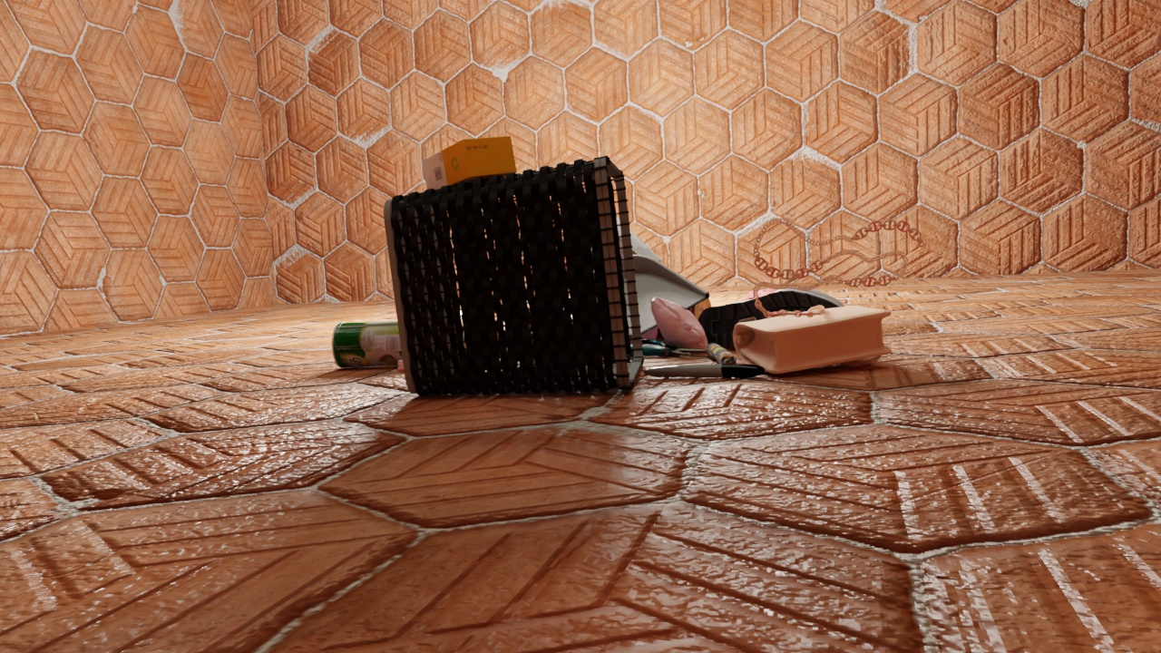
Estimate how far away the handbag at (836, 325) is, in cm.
96.7
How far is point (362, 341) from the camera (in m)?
1.181
